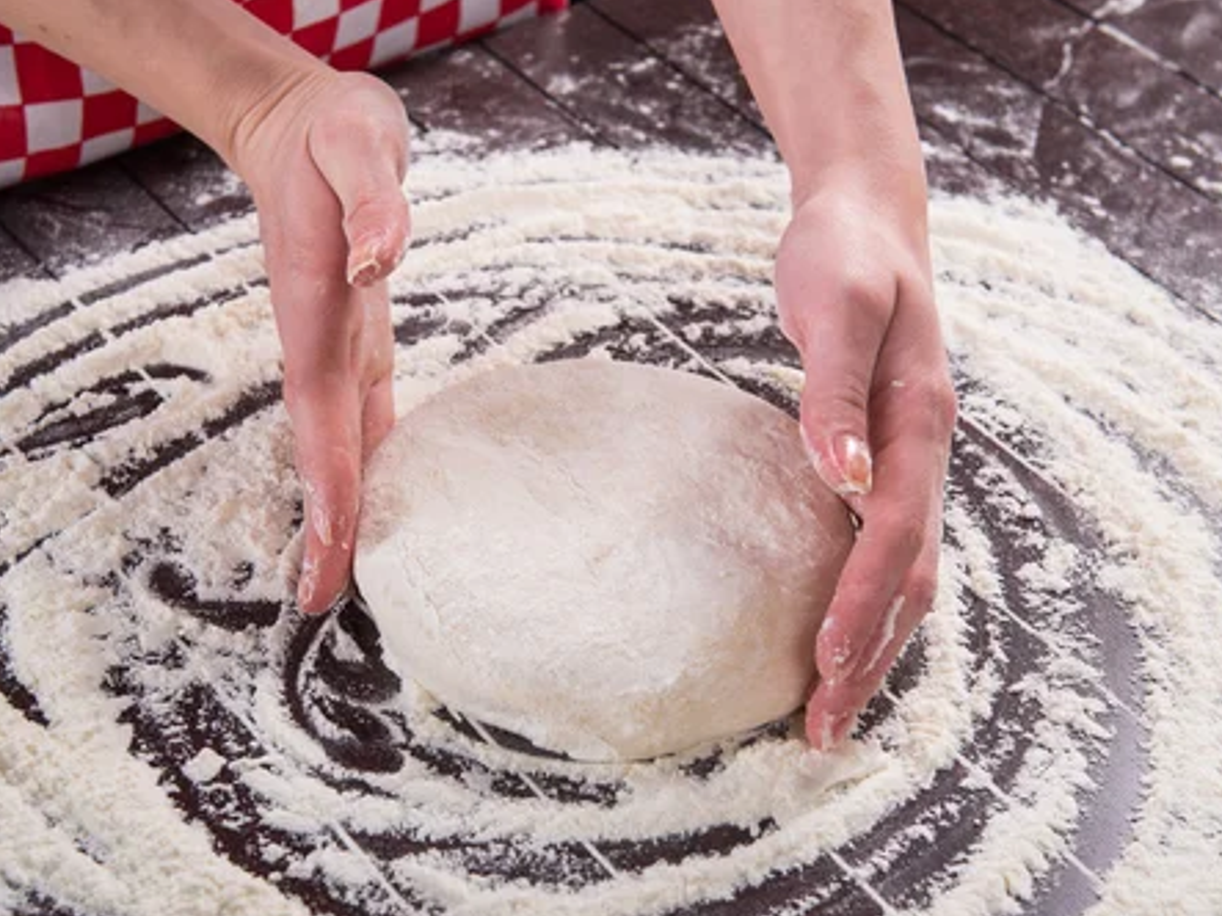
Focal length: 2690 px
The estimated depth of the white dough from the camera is 92.9 cm.
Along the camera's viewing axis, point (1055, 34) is 131.2 cm out.
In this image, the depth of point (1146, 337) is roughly 112.2 cm.
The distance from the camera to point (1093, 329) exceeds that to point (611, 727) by 21.1 cm.
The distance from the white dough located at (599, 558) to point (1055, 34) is 50.8 cm.
